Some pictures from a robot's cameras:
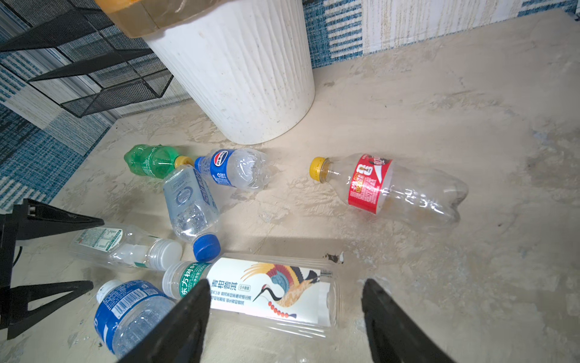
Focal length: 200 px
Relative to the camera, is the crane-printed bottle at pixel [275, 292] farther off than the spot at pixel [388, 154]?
no
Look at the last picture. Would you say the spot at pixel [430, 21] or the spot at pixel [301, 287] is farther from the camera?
The spot at pixel [430, 21] is the farther one.
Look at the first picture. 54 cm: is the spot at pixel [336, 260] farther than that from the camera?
no
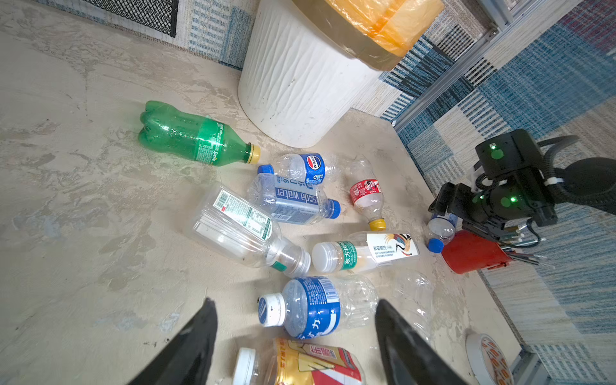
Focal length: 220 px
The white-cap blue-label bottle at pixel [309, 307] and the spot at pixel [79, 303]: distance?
Estimated: 21.9 cm.
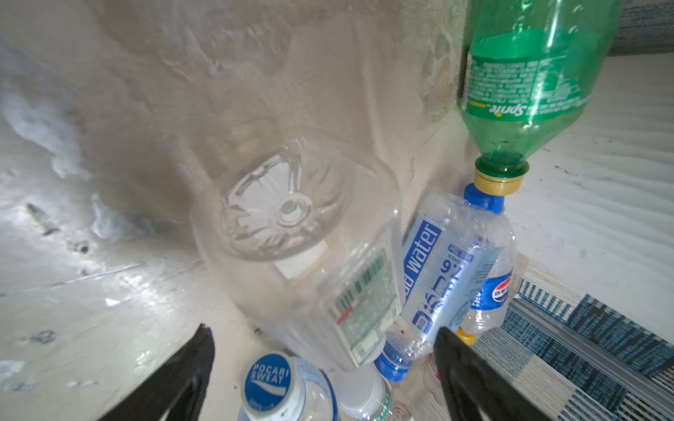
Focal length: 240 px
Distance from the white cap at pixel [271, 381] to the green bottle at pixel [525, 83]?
Estimated: 19.3 cm.
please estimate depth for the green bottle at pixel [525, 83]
It's 12.0 cm away.
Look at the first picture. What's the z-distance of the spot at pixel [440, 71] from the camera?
The spot at pixel [440, 71] sits about 34.2 cm away.
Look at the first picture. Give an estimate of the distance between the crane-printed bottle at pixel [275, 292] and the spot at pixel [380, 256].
It comes to 12.3 cm.
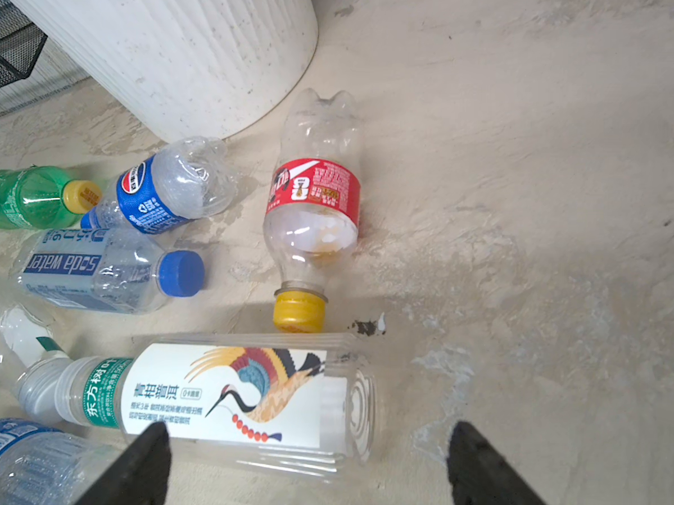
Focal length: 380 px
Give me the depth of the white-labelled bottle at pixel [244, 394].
17.7 cm.
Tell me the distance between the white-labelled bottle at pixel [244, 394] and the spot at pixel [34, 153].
About 53.1 cm.
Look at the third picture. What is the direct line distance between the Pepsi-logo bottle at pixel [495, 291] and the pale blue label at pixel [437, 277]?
Best guess: 9.9 cm.
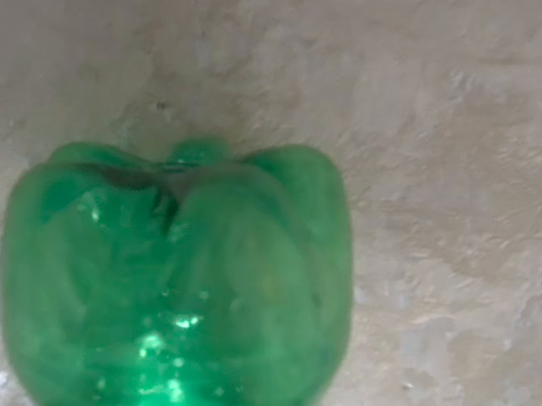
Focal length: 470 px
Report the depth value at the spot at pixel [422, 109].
12.4 cm from the camera.
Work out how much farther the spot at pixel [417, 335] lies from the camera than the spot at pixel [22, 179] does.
3.6 cm farther.
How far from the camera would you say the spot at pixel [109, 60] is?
Somewhere near 10.3 cm.
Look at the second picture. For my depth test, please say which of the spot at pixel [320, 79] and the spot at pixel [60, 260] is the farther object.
That would be the spot at pixel [320, 79].
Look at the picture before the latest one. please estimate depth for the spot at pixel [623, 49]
The depth is 27.0 cm.
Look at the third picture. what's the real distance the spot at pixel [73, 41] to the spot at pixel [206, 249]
Approximately 7.9 cm.
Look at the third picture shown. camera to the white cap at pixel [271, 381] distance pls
Roughly 12.3 cm from the viewpoint.
